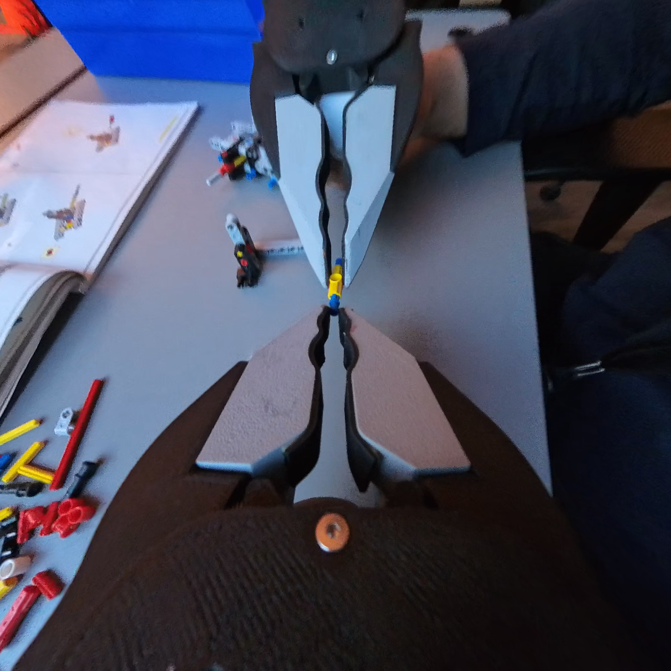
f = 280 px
Operator: How far back from the lens is the open instruction booklet located at (x=91, y=174)? Reply in plain English.
Robot: About 28.5 cm.
Operator: How far back from the lens is the blue bin located at (x=152, y=33)? Reply in plain English.
Robot: About 33.3 cm.
Operator: How far back from the lens is the spot at pixel (x=296, y=212)? Reply in plain English.
Robot: About 15.6 cm.
Operator: How far back from the lens is the spot at pixel (x=30, y=149)? Reply in plain English.
Robot: About 31.4 cm.
Operator: How far back from the lens is the spot at pixel (x=42, y=126)? Reply in plain English.
Robot: About 33.4 cm.
Operator: How far back from the lens is the spot at pixel (x=668, y=61)? Reply in plain English.
Robot: About 22.0 cm.
Operator: In this picture, how far from the camera is the spot at pixel (x=499, y=332)? Reply in plain English.
Robot: Approximately 18.3 cm.
Operator: Tell me the distance from the viewpoint to the spot at pixel (x=264, y=2). Reply in plain English.
Robot: Around 14.5 cm.
